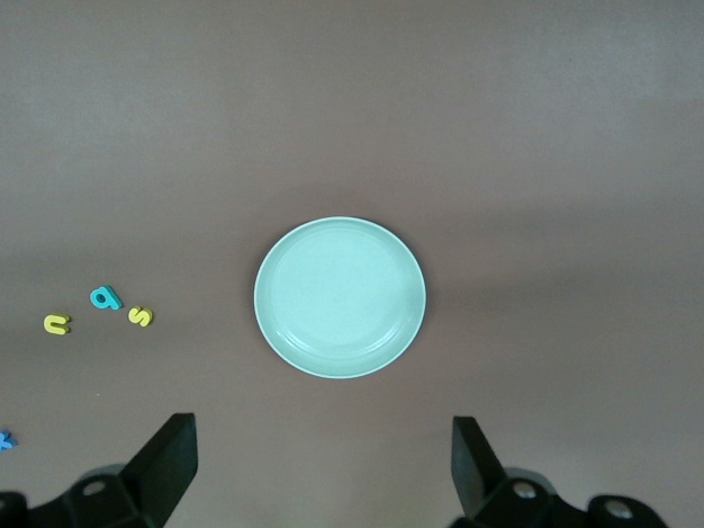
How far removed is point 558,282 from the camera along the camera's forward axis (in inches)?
20.98

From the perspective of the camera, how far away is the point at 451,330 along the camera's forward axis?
0.546 m

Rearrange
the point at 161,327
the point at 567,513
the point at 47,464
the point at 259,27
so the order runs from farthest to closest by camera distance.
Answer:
1. the point at 47,464
2. the point at 161,327
3. the point at 259,27
4. the point at 567,513

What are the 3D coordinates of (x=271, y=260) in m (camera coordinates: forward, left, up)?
(0.497, 0.091, 0.004)

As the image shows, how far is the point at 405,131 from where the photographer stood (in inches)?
18.91

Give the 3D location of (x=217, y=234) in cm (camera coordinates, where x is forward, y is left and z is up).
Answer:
(50.5, 15.5, 3.4)

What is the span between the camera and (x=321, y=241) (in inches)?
19.96

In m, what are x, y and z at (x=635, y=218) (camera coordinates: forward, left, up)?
(0.515, -0.341, 0.054)

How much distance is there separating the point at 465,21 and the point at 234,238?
34.3cm

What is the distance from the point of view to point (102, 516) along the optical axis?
96 millimetres

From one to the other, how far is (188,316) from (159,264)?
7.2 cm

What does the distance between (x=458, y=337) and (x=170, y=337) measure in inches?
14.11

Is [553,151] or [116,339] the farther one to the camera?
[116,339]

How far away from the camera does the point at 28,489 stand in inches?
23.03

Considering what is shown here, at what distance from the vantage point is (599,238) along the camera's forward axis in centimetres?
51.9

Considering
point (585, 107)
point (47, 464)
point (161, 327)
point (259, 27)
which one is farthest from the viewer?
point (47, 464)

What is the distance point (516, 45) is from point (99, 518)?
1.706 ft

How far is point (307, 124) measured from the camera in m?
0.475

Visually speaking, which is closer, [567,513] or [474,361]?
[567,513]

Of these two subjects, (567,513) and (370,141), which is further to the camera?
(370,141)

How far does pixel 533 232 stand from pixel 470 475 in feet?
1.454

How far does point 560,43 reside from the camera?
0.461 metres

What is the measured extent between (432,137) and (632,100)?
0.228 m
